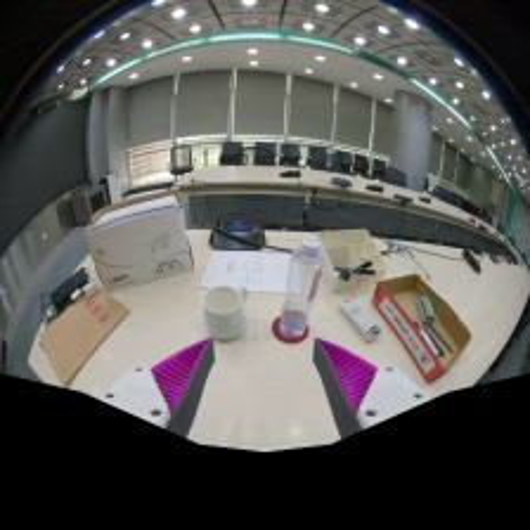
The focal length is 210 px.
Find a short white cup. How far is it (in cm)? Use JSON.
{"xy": [228, 313], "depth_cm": 38.9}
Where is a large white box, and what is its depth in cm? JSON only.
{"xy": [140, 242], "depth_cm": 50.1}
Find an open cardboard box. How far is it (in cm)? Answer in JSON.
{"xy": [422, 325], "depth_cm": 47.4}
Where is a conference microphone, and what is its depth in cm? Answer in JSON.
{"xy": [237, 235], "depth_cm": 76.5}
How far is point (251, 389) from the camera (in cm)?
35.2
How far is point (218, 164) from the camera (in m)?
4.23
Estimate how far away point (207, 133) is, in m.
4.10
